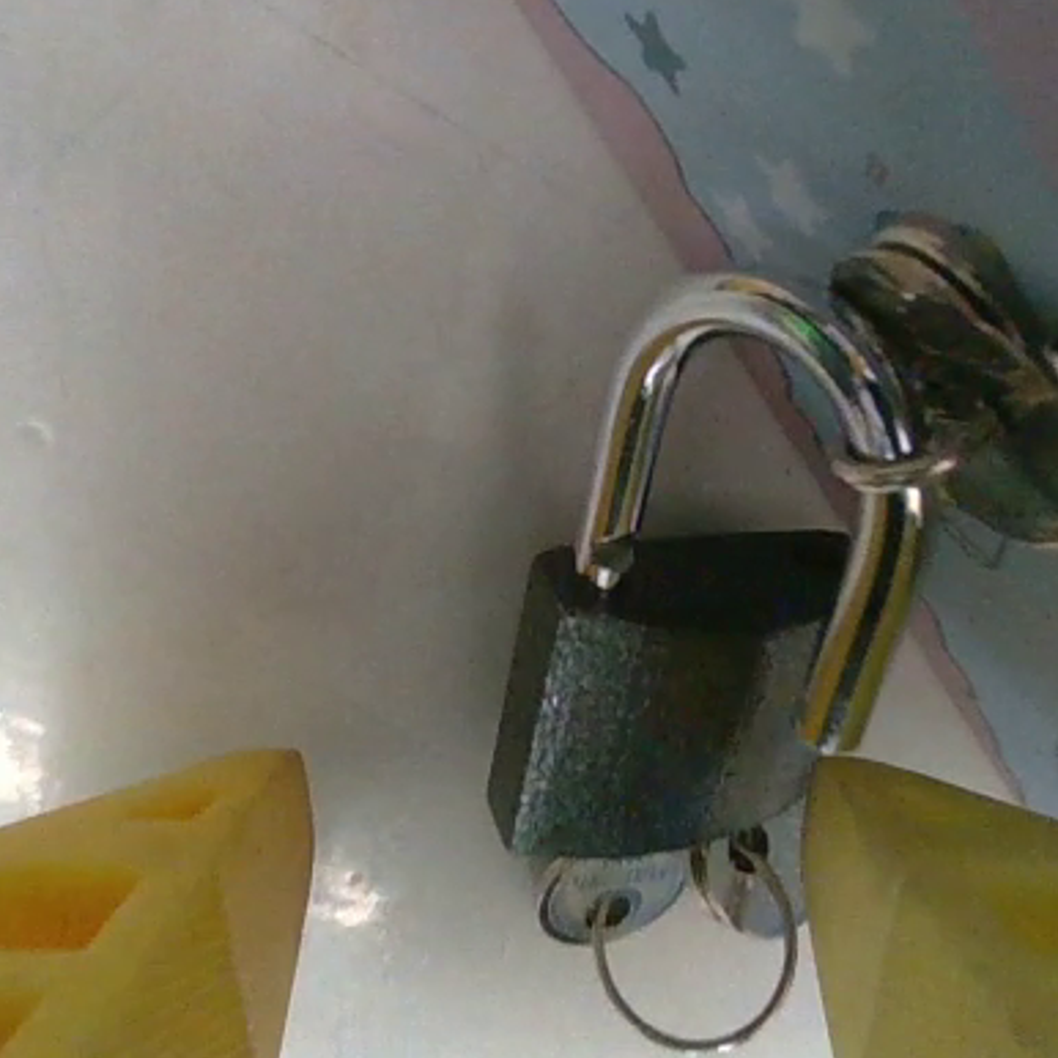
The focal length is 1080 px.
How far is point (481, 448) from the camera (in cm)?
10.2
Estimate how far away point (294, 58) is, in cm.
9.3
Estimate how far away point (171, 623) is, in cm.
9.9
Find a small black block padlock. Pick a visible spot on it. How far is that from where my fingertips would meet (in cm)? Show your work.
Where the fingertips would meet: at (563, 808), depth ≈ 9.4 cm
Small black block padlock: at (653, 694), depth ≈ 9.0 cm
Forward = object depth − fingertip depth = 9.0 − 9.4 = -0.4 cm
Right of the fingertips ≈ 0.8 cm
Down from the fingertips ≈ -1.1 cm
Straight-line distance = √(forward² + right² + down²) = √((-0.4)² + 0.8² + (-1.1)²) = 1.4 cm
